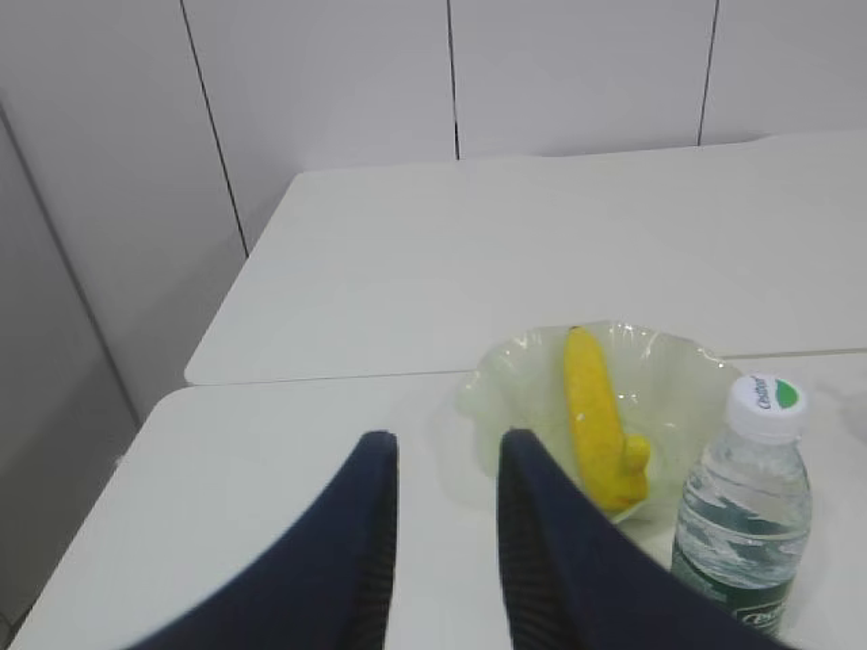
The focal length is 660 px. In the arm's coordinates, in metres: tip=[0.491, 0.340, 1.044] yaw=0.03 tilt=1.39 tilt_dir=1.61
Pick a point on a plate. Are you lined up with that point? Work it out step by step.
Plate: at (508, 386)
Where the gripper would land if lowered straight down: below the image
Error right in the image ≈ 0.042 m
Error up in the image ≈ 0.349 m
Image right, in the arm's axes = (cos(yaw), sin(yaw)) = (cos(0.03), sin(0.03)) = (1.000, 0.030)
Image up, in the arm's axes = (-sin(yaw), cos(yaw)) = (-0.030, 1.000)
Move = error right × image right + error up × image up = 0.042 × (1.000, 0.030) + 0.349 × (-0.030, 1.000) = (0.032, 0.350) m
Target = tip + move = (0.491, 0.340) + (0.032, 0.350) = (0.523, 0.690) m
Distance to move = √(0.032² + 0.350²) = 0.351 m
Lined up (within 0.02 m)? 0.351 ≥ 0.02, so no
